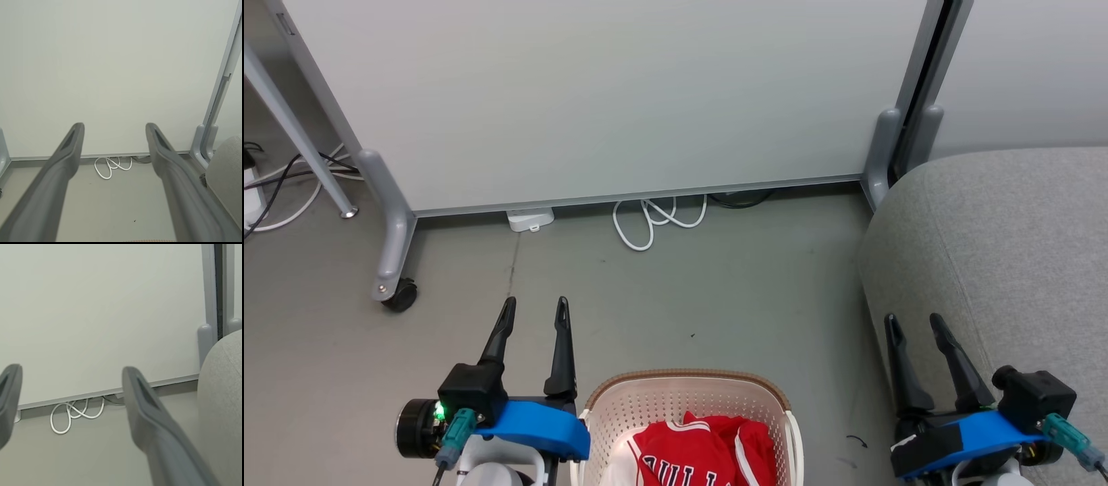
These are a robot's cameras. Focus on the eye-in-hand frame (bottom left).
- How far is pixel (192, 283) from me, looking through this camera?
- 699 mm
- Need depth of pixel (90, 247) from the camera.
- 631 mm
- what is the distance from camera to pixel (161, 390) minus the distance to pixel (29, 466)
- 211 mm
- Find the depth of pixel (192, 329).
- 769 mm
- Depth reading at pixel (120, 358)?
- 799 mm
